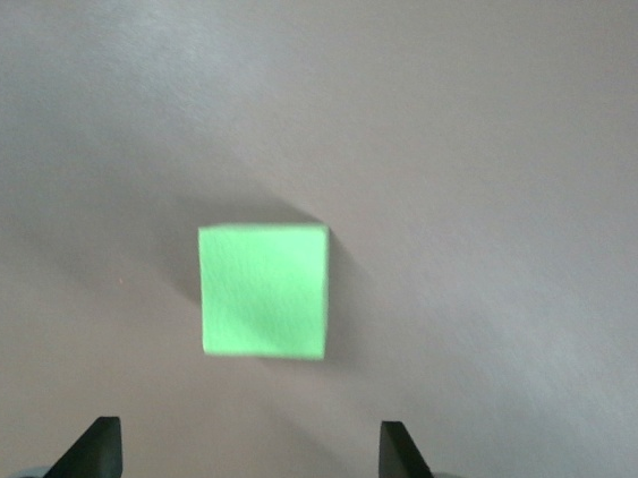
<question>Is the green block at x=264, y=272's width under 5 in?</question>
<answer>yes</answer>
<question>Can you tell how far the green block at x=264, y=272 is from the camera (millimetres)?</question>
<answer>205 mm</answer>
